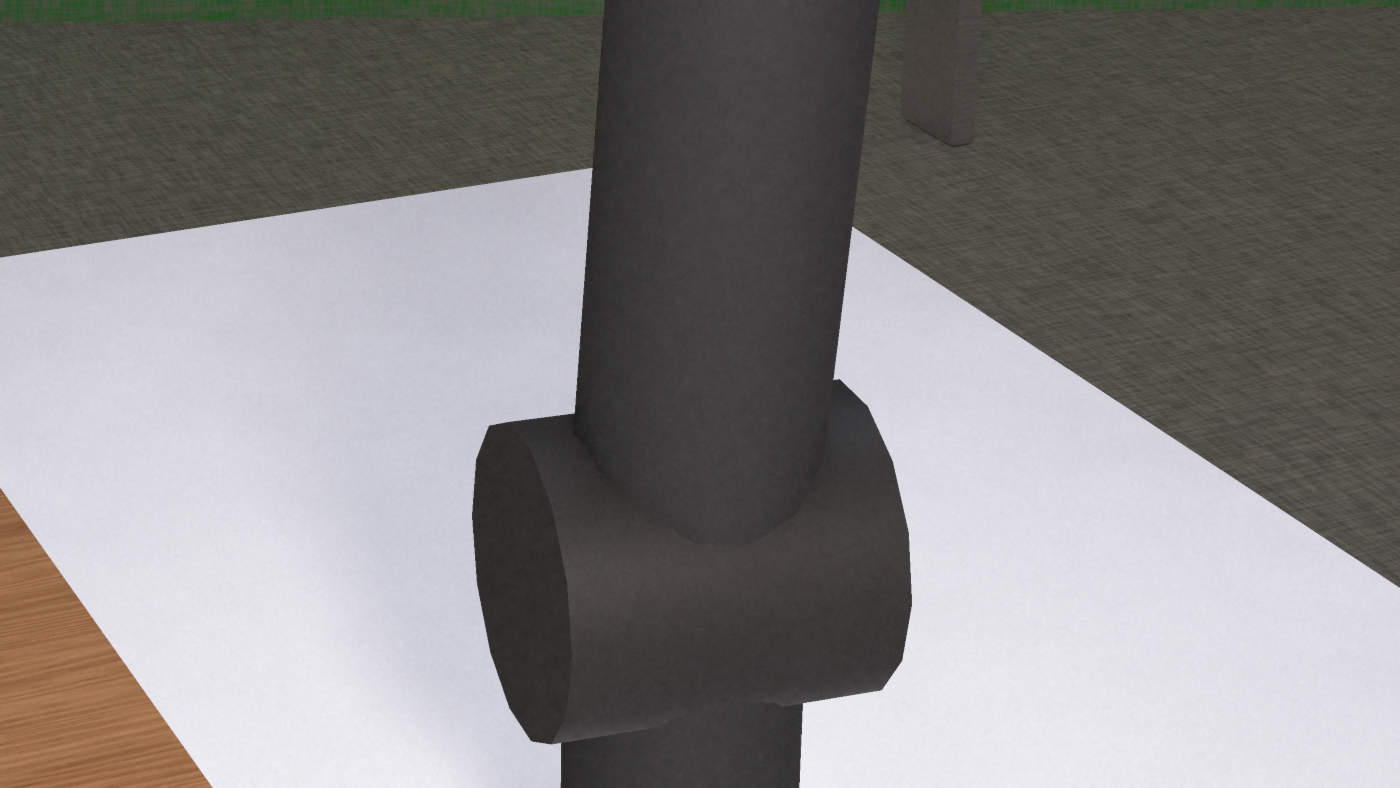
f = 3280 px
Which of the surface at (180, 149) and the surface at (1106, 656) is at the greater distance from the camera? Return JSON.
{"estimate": "surface at (180, 149)"}

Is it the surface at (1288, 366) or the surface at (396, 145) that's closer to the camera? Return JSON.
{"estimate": "surface at (1288, 366)"}

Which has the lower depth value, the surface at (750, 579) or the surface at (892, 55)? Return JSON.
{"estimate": "surface at (750, 579)"}

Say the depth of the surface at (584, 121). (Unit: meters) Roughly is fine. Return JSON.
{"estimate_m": 4.1}

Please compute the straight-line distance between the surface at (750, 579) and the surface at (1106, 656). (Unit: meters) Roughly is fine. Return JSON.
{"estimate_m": 0.3}

